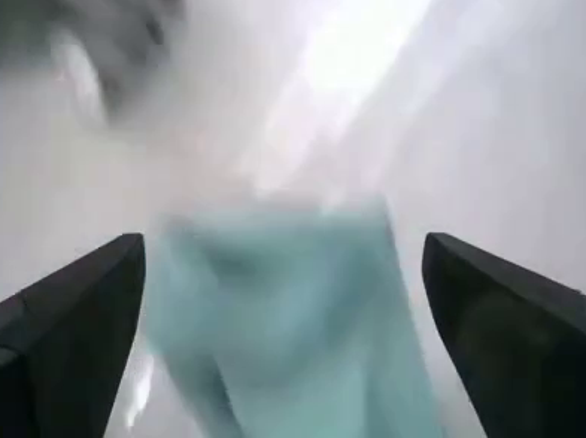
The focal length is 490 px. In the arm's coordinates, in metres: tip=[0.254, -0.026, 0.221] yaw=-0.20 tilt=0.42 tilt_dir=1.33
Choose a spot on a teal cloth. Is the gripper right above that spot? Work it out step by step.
Teal cloth: pixel (279, 321)
Going straight down, the gripper lands at: (255, 225)
Offset right in the image ≈ 0.014 m
Offset up in the image ≈ -0.061 m
Image right, in the arm's axes = (cos(yaw), sin(yaw)) = (cos(-0.20), sin(-0.20)) = (0.980, -0.199)
Image up, in the arm's axes = (-sin(yaw), cos(yaw)) = (0.199, 0.980)
Move = offset right × image right + offset up × image up = 0.014 × (0.980, -0.199) + (-0.061) × (0.199, 0.980) = (0.002, -0.063) m
Target = tip + move = (0.254, -0.026) + (0.002, -0.063) = (0.256, -0.089) m
Distance to move = √(0.002² + (-0.063)²) = 0.063 m
Lined up (within 0.02 m)? 0.063 ≥ 0.02, so no
